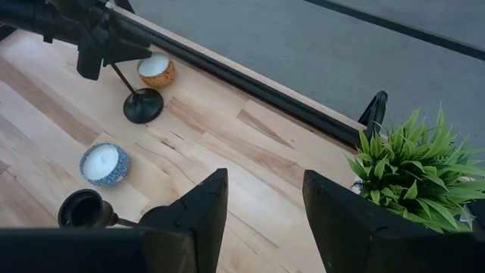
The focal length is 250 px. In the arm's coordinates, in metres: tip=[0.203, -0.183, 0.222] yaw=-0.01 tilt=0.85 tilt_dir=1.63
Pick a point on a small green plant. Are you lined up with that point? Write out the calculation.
Small green plant: pixel (410, 171)
Going straight down, the gripper lands at: (266, 237)
Offset right in the image ≈ 0.128 m
Offset up in the image ≈ 0.040 m
Image right, in the arm's axes = (cos(yaw), sin(yaw)) = (cos(-0.01), sin(-0.01)) = (1.000, -0.010)
Image up, in the arm's axes = (-sin(yaw), cos(yaw)) = (0.010, 1.000)
Move = offset right * image right + offset up * image up = 0.128 * (1.000, -0.010) + 0.040 * (0.010, 1.000) = (0.128, 0.039) m
Target = tip + move = (0.203, -0.183) + (0.128, 0.039) = (0.331, -0.144) m
Length of the move = sqrt(0.128^2 + 0.039^2) = 0.134 m
Lined up (within 0.02 m)? 0.134 >= 0.02, so no
